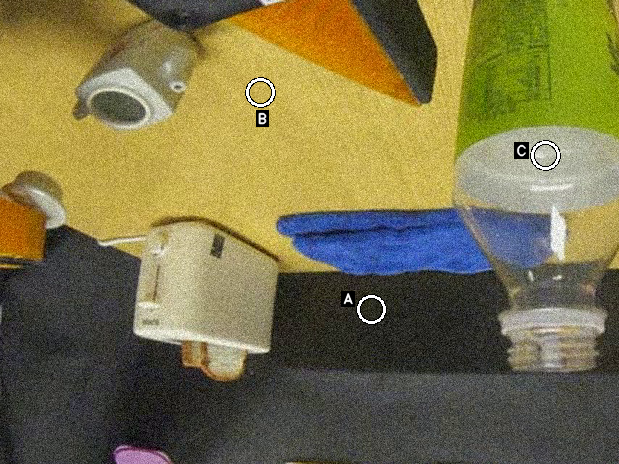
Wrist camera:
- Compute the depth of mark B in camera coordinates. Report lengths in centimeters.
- It's about 31.0 centimeters away.
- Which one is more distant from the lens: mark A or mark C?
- Mark A, it's more distant.
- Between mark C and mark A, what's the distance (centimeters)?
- It comes to 58.7 centimeters.
